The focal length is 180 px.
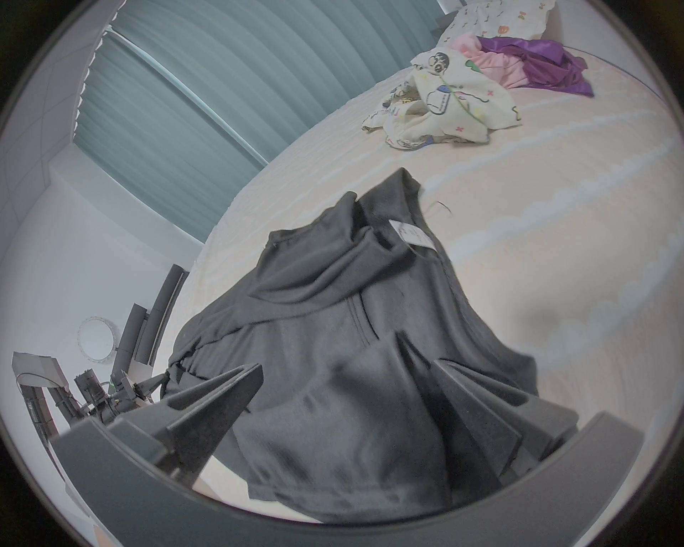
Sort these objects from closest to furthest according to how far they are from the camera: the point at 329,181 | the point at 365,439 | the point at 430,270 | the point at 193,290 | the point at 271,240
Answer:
the point at 365,439 < the point at 430,270 < the point at 271,240 < the point at 329,181 < the point at 193,290

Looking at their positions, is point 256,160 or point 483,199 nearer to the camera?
point 483,199

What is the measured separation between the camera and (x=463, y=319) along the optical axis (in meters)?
0.086

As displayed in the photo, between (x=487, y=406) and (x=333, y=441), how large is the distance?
3.34 inches

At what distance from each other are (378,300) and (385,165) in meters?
0.179

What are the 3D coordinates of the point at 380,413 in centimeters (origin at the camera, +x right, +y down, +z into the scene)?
(2.0, 7.3, 8.1)

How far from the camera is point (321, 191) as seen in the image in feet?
0.912

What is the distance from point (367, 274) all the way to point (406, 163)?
15.2cm

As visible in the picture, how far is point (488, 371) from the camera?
0.064 meters

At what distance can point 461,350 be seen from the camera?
3.07 inches

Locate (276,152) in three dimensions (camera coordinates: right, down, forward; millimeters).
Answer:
(-543, -1007, 1318)

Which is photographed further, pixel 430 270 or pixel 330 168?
pixel 330 168

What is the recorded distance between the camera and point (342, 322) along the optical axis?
13.4cm

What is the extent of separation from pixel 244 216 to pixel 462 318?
67.0 cm

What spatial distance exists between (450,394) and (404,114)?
0.842ft

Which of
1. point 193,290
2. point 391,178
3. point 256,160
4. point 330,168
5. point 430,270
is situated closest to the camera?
point 430,270

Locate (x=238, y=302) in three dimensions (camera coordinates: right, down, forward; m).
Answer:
(-0.137, 0.038, 0.223)

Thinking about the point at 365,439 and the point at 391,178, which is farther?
the point at 391,178

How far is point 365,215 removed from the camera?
15.1 centimetres

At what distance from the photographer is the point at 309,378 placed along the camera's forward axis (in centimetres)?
12.3

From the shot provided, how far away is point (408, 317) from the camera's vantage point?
108 millimetres

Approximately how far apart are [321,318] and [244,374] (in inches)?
3.07

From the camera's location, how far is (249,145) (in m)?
1.232
